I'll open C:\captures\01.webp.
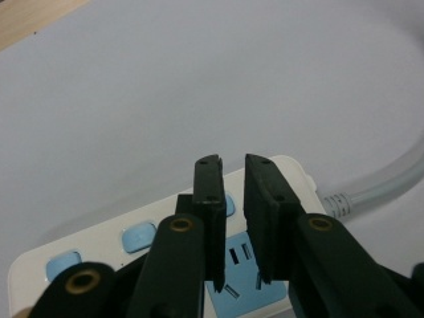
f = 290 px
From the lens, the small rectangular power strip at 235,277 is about 0.14 m away.
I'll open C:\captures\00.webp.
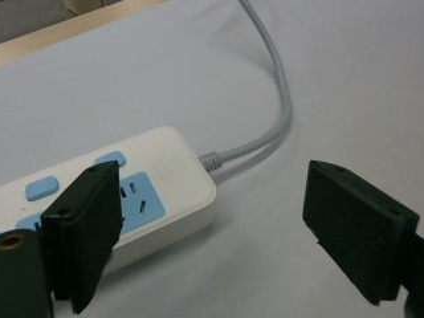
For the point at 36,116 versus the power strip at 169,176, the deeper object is the point at 36,116.
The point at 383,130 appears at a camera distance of 0.25 m.
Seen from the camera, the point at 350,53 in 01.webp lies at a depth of 0.21 m.
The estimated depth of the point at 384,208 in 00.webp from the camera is 0.07 m.
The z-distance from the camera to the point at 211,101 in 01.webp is 0.21 m.
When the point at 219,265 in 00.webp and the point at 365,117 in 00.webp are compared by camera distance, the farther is the point at 365,117 in 00.webp.
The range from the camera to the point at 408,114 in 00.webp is 0.26 m.
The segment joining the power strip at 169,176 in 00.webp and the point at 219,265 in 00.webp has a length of 0.06 m.
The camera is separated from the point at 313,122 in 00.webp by 0.25 m.
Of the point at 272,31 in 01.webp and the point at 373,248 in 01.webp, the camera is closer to the point at 373,248 in 01.webp.
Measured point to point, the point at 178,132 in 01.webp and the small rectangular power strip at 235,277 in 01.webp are 0.11 m apart.
